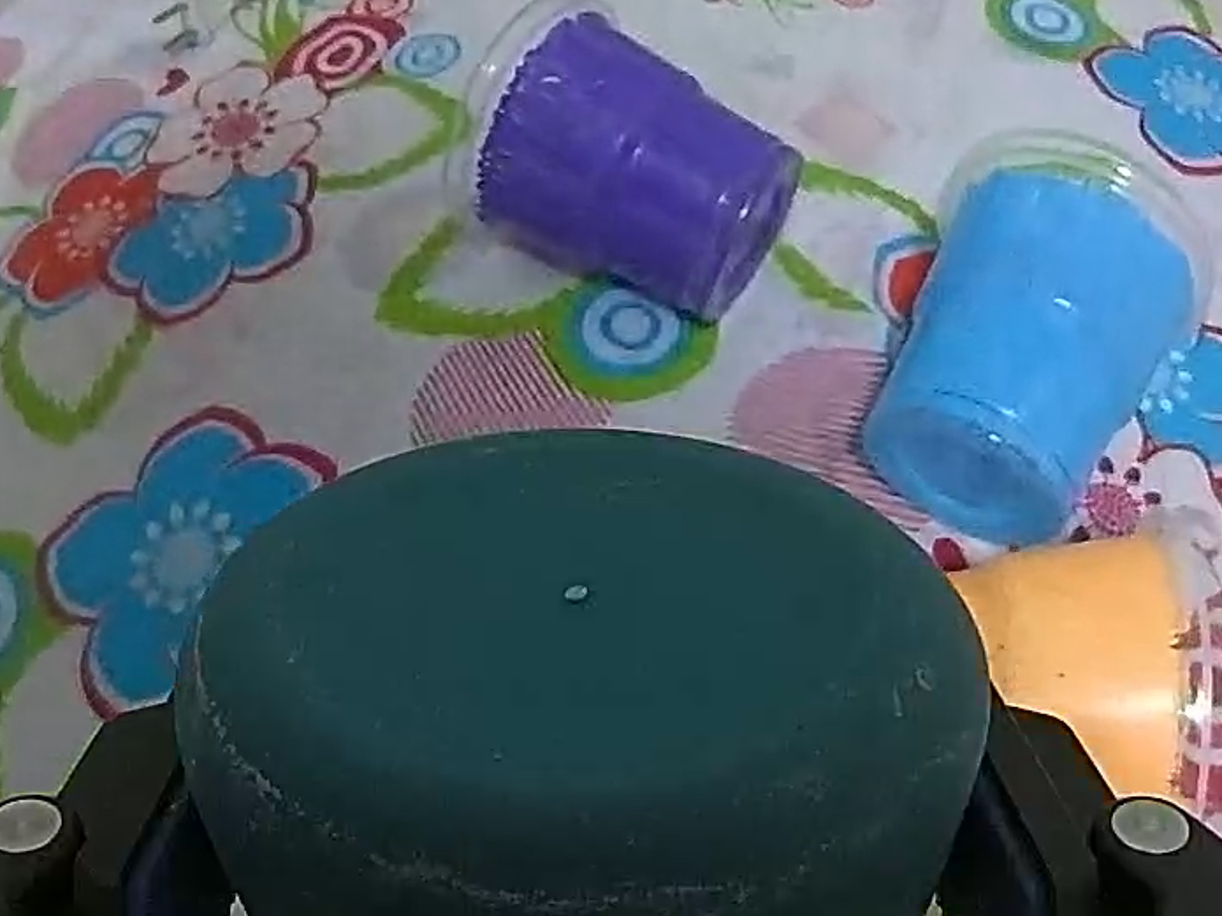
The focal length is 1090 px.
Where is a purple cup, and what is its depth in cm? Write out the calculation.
Position in the image: (600, 159)
Edge pixels: (551, 262), (685, 71)
Size in pixels = sqrt((685 - 551)^2 + (262 - 71)^2) = 233 px
True size ≈ 6.5 cm
Distance = focal length * true size / size in pixels = 1090 * 6.5 / 233 = 30.4 cm
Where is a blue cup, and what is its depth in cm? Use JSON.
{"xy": [1069, 278], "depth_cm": 23.2}
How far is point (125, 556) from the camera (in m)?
0.275
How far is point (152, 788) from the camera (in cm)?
8.2
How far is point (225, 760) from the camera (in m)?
0.072
